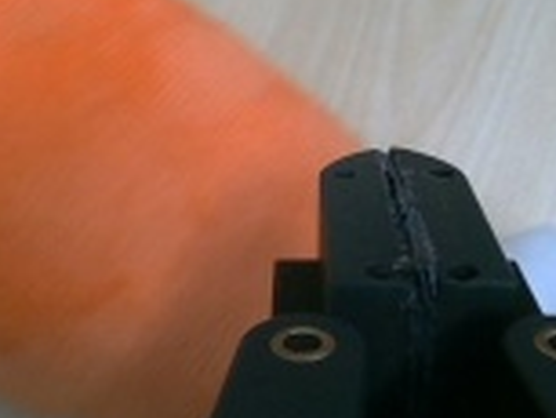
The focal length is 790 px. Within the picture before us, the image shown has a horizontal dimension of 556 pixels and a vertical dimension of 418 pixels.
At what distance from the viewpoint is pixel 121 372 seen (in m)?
0.120

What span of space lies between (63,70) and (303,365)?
0.089 metres

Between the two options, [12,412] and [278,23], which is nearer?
[12,412]

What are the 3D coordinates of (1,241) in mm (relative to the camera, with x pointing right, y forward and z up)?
(-46, 134, -5)

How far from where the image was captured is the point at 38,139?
0.136m

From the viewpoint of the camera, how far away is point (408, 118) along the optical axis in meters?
0.185

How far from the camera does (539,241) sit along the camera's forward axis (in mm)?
169

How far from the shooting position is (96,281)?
0.438ft

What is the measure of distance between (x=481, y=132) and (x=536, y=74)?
0.91 inches

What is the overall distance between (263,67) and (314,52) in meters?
0.033

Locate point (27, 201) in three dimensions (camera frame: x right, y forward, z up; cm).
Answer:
(-4.2, 13.4, 0.1)

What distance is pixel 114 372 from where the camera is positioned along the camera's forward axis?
122 millimetres

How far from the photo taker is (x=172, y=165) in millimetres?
138

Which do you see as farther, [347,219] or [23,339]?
[23,339]

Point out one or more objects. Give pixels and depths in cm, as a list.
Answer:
- orange plush (16, 183): 13.5 cm

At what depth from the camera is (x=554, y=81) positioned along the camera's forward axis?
7.60 inches

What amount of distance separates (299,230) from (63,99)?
4.7cm

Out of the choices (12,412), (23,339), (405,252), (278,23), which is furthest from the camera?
(278,23)
